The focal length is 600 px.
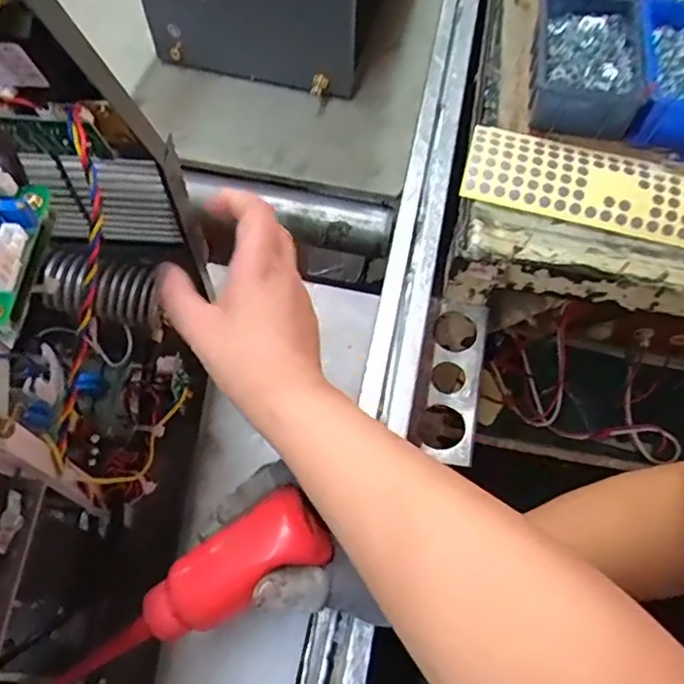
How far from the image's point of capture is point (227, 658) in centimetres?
36.0

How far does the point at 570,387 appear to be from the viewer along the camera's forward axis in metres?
0.882

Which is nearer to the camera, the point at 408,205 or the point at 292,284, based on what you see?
the point at 292,284

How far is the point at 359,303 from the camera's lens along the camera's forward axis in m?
0.487

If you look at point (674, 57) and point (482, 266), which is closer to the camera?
point (482, 266)

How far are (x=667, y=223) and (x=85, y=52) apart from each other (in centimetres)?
46.3

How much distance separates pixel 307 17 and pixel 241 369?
1.244 ft

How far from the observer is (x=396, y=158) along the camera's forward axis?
1.870ft

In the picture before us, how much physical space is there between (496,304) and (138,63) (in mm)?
437

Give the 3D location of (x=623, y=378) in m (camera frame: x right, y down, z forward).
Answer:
(0.424, 0.055, 0.891)

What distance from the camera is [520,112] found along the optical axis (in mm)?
566

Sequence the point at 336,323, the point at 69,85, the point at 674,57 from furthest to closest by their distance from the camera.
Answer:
1. the point at 674,57
2. the point at 336,323
3. the point at 69,85

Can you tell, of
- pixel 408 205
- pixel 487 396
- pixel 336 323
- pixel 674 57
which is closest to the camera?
pixel 336 323

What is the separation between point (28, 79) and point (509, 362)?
0.742m

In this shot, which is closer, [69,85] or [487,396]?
[69,85]

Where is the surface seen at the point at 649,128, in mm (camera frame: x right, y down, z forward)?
(284, -196, 549)

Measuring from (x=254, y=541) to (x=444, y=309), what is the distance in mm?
306

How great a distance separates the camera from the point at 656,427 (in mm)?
849

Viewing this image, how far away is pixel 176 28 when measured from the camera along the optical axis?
577 millimetres

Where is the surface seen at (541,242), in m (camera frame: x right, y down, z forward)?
(0.167, -0.083, 0.498)

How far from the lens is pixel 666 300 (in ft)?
1.624

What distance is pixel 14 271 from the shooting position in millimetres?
206

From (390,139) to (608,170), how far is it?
0.202 meters
